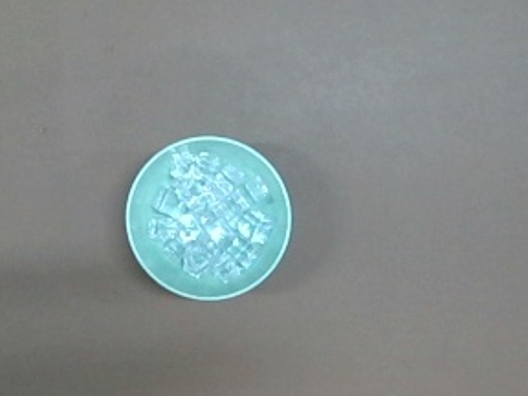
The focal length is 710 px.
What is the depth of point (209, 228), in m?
0.611
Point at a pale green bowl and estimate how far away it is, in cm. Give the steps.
Position in the image: (164, 268)
Edges: (127, 218), (290, 218)
Apparent size = 290 - 127 = 163 px
Physical size ~ 13.7 cm
Distance = focal length * physical size / apparent size = 710 * 13.7 / 163 = 59.7 cm
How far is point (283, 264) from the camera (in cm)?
64.6
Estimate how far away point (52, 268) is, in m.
0.628
